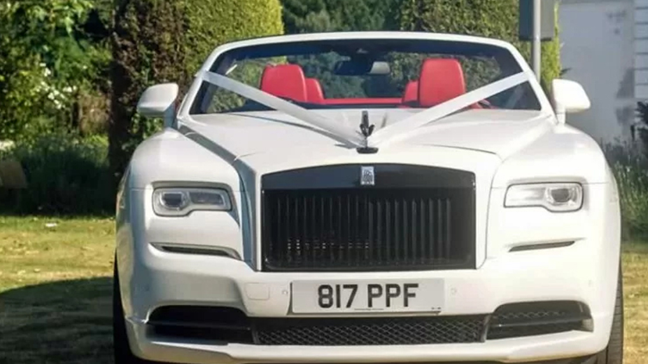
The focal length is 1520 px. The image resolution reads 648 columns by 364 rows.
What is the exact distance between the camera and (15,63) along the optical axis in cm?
2789

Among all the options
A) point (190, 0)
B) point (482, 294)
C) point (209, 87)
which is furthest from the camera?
point (190, 0)

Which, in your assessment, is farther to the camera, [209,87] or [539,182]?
[209,87]

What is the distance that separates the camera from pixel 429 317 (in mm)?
5501

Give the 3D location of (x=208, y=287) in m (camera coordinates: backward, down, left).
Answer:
(-5.49, 0.38, 0.42)

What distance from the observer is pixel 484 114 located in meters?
6.65

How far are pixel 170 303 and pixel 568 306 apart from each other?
1.48 metres

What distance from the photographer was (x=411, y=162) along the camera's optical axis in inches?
218

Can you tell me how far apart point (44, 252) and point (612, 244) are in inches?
295

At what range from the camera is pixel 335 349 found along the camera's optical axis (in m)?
5.51

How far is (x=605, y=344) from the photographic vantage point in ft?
19.0

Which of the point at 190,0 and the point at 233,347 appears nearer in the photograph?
the point at 233,347

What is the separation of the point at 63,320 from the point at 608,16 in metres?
19.5

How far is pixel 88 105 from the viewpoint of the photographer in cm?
3196

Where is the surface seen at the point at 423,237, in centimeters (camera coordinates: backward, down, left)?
(-552, 20, -36)

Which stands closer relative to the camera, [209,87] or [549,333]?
[549,333]

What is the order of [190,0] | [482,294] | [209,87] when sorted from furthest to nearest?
[190,0]
[209,87]
[482,294]

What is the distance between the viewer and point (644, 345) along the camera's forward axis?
289 inches

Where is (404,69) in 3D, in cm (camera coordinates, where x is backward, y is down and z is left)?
(-818, -61, -43)

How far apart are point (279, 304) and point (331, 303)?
0.19 metres

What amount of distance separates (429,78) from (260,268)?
6.37ft

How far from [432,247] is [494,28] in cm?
1011

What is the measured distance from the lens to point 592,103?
2676 cm
